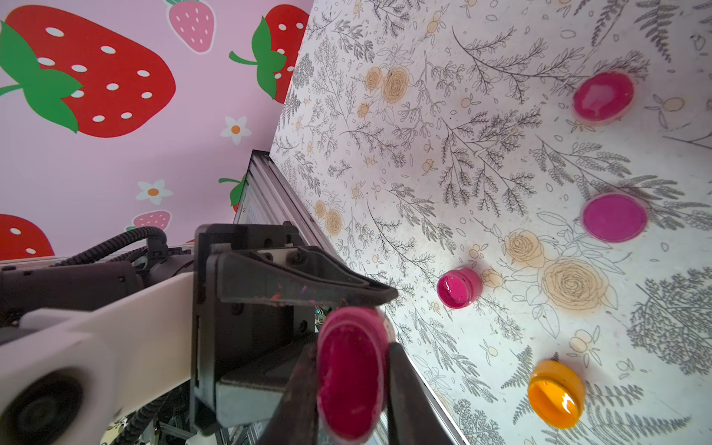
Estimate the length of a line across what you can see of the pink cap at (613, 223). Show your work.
Real span ≈ 3.2 cm
Edge pixels: (613, 193), (613, 242)
Span in pixels = 242 - 193 = 49 px
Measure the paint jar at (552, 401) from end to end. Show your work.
Real span ≈ 4.1 cm
Edge pixels: (543, 420), (569, 368)
Span in pixels = √((569 - 543)² + (420 - 368)²) = 58 px
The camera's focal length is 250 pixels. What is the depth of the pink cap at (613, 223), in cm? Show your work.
Distance from the camera = focal length · real span / span in pixels = 250 · 3.2 / 49 = 16.3 cm
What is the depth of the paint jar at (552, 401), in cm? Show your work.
Distance from the camera = focal length · real span / span in pixels = 250 · 4.1 / 58 = 17.7 cm
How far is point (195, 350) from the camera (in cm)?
11.9
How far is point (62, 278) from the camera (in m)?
0.130
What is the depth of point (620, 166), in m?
0.175
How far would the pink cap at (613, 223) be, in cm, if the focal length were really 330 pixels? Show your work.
Distance from the camera = focal length · real span / span in pixels = 330 · 3.2 / 49 = 21.6 cm
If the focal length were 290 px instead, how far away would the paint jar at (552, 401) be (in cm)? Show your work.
Distance from the camera = focal length · real span / span in pixels = 290 · 4.1 / 58 = 20.5 cm
